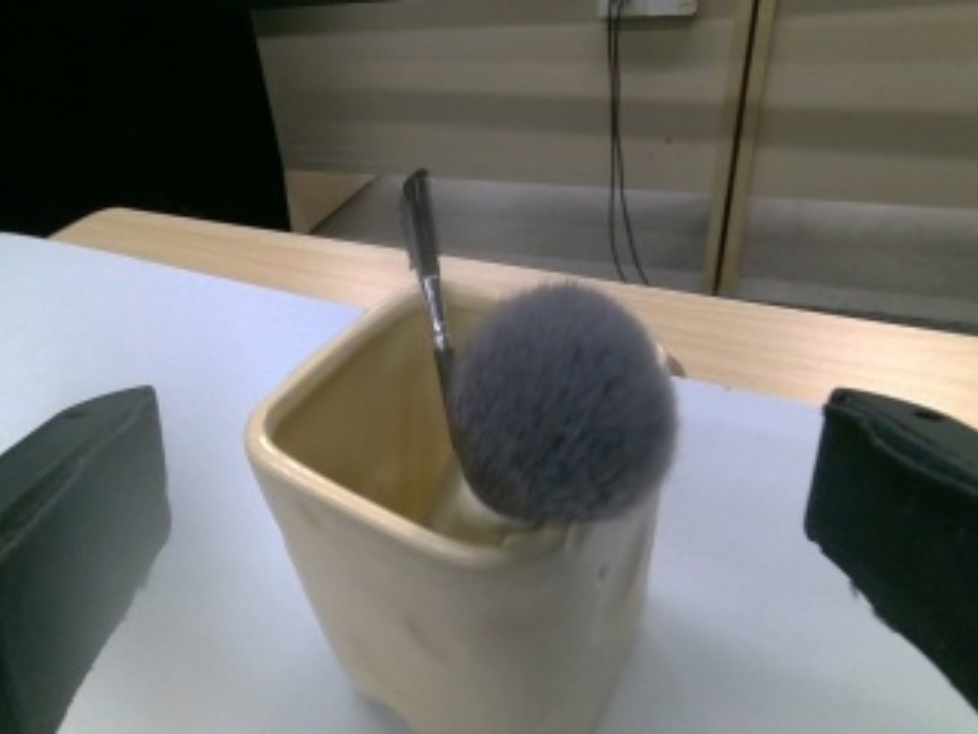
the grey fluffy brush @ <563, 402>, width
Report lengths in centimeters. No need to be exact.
about 3 centimeters
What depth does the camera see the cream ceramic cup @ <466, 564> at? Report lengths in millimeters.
about 120 millimeters
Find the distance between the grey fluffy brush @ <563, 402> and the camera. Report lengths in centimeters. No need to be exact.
about 9 centimeters
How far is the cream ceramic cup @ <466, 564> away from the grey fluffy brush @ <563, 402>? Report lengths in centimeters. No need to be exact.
about 5 centimeters
